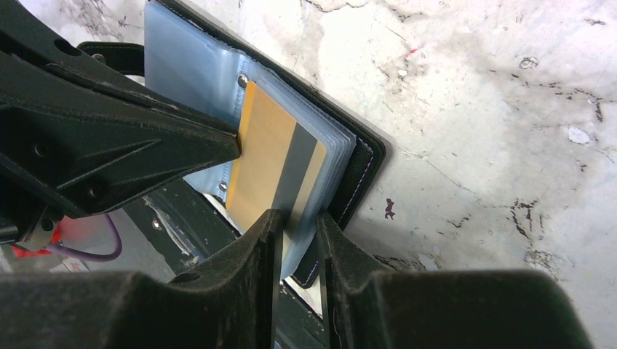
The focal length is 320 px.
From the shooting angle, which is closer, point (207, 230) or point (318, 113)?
point (318, 113)

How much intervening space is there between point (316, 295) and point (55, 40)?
0.172 metres

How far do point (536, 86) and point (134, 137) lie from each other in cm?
14.5

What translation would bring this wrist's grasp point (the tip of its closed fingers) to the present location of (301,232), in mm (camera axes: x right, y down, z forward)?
(1, 8, 4)

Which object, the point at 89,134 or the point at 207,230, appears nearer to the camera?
the point at 89,134

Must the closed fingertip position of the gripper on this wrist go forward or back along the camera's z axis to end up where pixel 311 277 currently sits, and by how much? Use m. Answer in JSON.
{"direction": "forward", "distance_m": 0.023}

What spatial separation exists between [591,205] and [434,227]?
0.152 ft

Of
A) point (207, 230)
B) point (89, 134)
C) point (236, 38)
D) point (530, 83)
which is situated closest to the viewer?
point (530, 83)

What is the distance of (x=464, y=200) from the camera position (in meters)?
0.108

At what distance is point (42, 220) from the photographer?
140mm

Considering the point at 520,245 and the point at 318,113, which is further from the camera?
the point at 318,113

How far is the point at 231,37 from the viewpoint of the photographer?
15.1 cm

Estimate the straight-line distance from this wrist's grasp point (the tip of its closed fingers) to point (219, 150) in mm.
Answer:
50

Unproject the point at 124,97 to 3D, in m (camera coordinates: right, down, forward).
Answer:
(-0.080, -0.034, 0.134)

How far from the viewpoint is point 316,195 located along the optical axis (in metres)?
0.136

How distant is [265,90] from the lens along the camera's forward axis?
13.7 cm

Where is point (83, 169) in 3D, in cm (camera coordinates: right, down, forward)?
(-9.8, -0.3, 13.5)

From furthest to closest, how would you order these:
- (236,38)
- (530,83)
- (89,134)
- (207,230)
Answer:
1. (207,230)
2. (236,38)
3. (89,134)
4. (530,83)

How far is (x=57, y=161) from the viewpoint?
12.9 cm

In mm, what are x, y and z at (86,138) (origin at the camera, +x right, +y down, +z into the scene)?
(-90, -15, 126)

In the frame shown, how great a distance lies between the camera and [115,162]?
138 mm

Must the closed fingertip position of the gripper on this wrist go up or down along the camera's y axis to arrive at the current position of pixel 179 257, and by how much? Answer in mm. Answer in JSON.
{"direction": "down", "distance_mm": 56}

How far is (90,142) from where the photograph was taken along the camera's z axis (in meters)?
0.128

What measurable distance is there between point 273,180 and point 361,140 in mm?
50

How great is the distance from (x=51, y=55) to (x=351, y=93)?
118 millimetres

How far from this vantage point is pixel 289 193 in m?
0.146

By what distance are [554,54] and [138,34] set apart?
0.228 m
